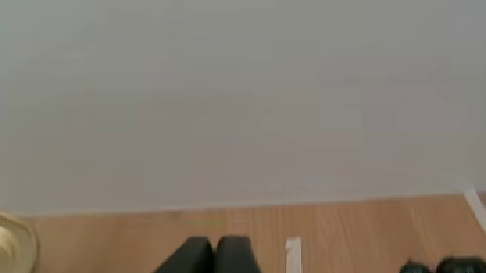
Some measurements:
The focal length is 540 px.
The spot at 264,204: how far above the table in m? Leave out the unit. 0.000
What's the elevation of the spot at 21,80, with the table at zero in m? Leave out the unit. 0.139
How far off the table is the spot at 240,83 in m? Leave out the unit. 0.122
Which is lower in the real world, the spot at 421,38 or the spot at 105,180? spot at 105,180
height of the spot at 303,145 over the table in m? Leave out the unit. 0.059
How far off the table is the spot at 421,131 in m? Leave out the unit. 0.065
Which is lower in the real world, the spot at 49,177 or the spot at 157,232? spot at 157,232
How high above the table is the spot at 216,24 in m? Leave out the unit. 0.175
